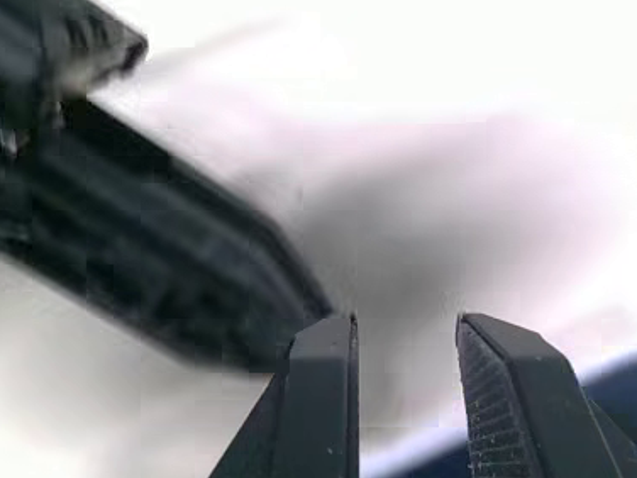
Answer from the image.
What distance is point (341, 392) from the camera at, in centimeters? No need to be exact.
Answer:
7 cm
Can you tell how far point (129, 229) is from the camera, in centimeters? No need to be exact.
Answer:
12 cm
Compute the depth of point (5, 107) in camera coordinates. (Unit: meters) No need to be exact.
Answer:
0.12 m
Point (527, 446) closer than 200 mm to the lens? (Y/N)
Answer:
Y
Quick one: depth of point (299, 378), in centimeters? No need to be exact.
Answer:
7 cm
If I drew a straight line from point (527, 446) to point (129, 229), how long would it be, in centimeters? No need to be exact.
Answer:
8 cm
